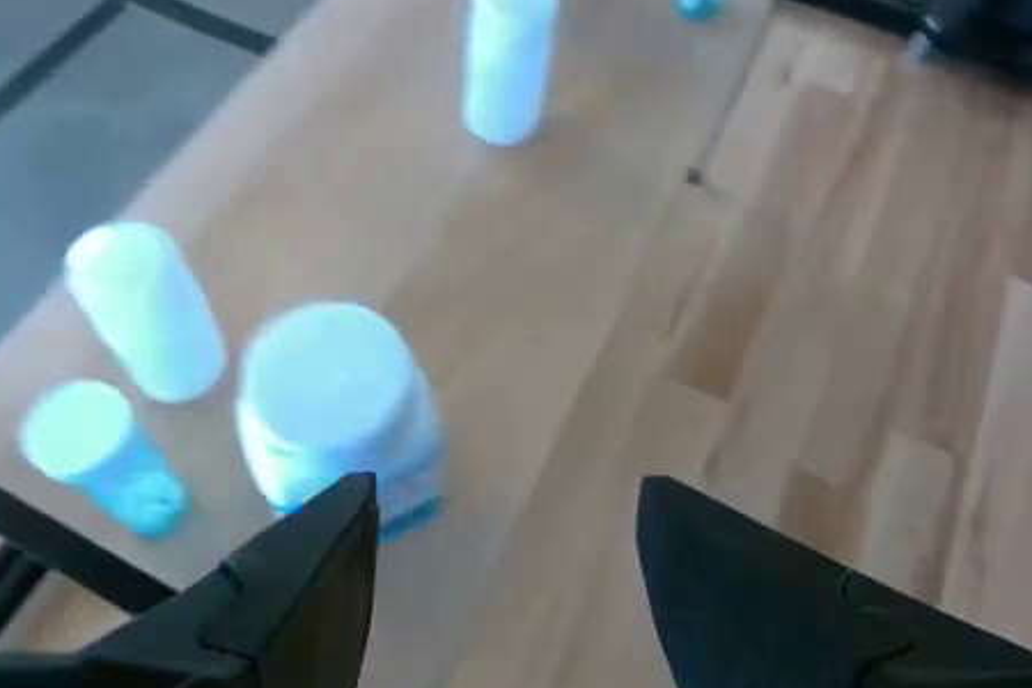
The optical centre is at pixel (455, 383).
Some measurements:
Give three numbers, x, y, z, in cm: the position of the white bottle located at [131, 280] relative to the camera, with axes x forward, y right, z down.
(21.0, -9.2, -2.9)
